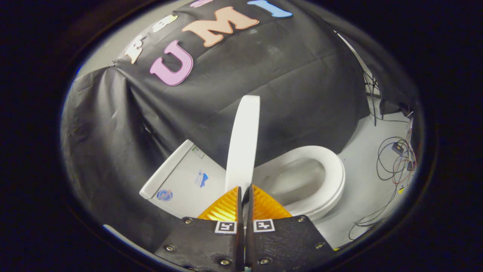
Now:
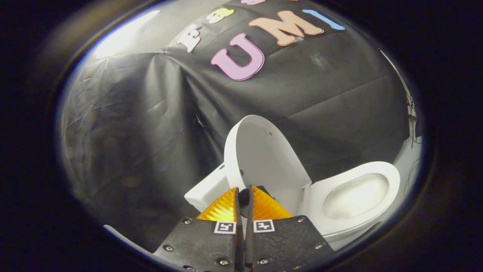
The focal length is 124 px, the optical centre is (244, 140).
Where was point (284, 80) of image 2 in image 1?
[210, 79]
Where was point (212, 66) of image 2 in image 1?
[151, 75]
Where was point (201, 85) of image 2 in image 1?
[144, 94]
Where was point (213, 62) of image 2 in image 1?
[151, 71]
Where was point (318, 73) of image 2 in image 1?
[243, 67]
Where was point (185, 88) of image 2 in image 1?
[130, 100]
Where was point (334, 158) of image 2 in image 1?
[271, 144]
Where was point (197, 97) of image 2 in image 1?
[141, 106]
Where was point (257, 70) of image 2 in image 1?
[187, 74]
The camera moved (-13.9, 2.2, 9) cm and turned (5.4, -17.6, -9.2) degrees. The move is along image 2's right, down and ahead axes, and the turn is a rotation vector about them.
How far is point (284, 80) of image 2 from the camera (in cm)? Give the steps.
Same point in image 1: (210, 79)
Lens distortion: too large to triangulate
Estimated depth ≈ 52.9 cm
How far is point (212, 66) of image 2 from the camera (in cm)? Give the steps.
Same point in image 1: (151, 75)
Lens distortion: too large to triangulate
Estimated depth ≈ 65.0 cm
